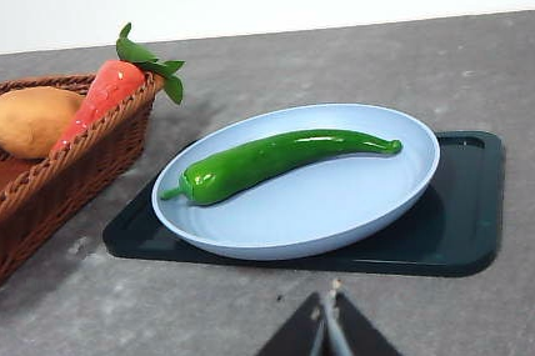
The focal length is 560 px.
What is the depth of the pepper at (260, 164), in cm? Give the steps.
True size: about 16.1 cm
Edges: (160, 193), (371, 134)
Size in the image = sqrt((371 - 160)^2 + (193 - 134)^2) = 219 px
Distance = focal length * true size / size in the image = 560 * 16.1 / 219 = 41.2 cm
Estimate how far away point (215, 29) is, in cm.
80.1
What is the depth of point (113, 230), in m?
0.402
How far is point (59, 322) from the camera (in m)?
0.334
